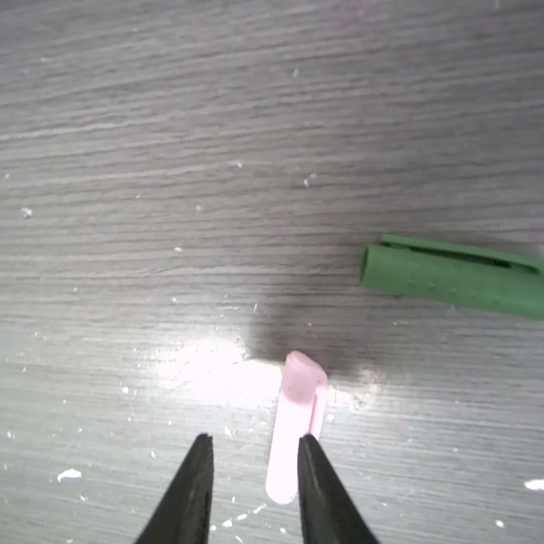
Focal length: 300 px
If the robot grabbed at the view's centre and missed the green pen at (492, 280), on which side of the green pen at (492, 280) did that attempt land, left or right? left
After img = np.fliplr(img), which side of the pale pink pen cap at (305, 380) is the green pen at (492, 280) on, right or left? left
